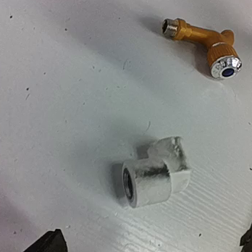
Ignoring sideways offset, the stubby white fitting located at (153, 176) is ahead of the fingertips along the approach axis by 8.1cm.
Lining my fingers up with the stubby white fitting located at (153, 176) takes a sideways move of 0.4cm left.
